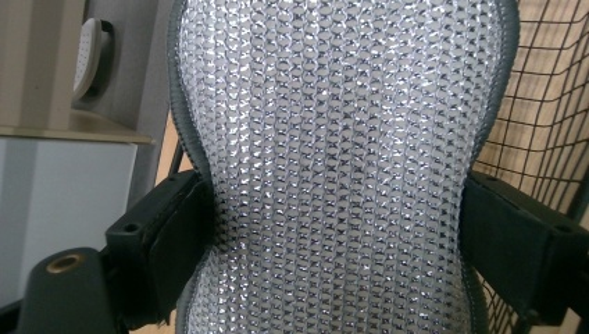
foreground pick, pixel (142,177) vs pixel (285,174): pixel (285,174)
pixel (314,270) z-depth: 83 millimeters
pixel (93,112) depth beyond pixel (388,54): 1547 millimeters
